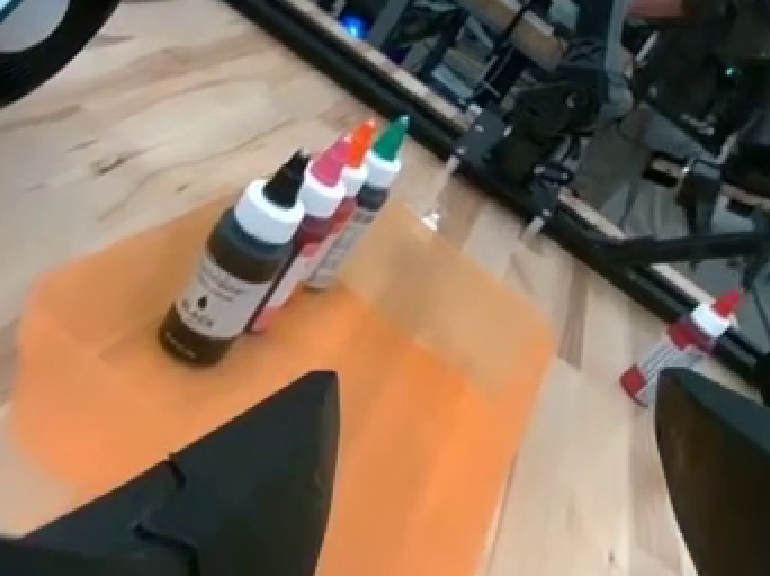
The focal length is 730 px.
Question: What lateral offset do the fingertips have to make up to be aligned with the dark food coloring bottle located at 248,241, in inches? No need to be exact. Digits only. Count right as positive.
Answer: -4

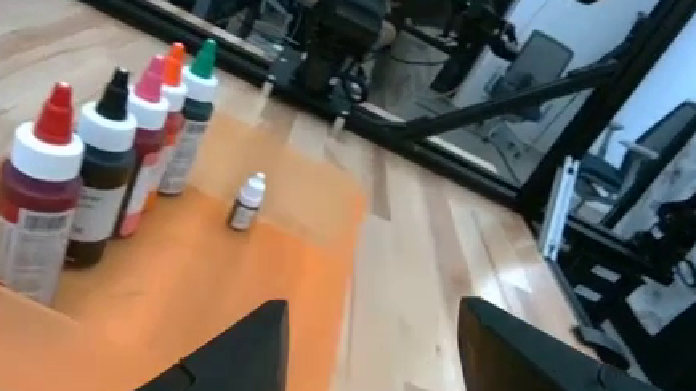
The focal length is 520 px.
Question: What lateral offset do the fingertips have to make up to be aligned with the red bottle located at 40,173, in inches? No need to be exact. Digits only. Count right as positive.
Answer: -5

